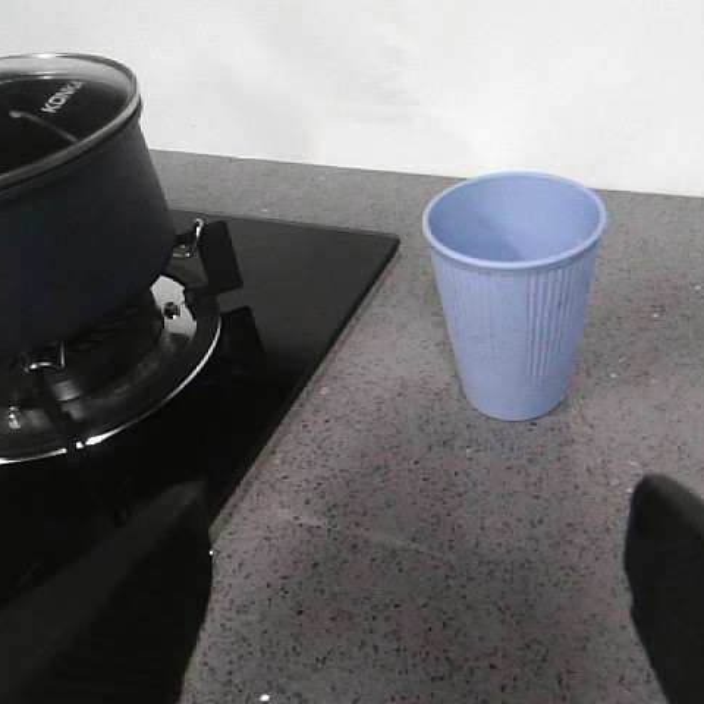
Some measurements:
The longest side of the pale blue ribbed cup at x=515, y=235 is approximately 0.12 meters.
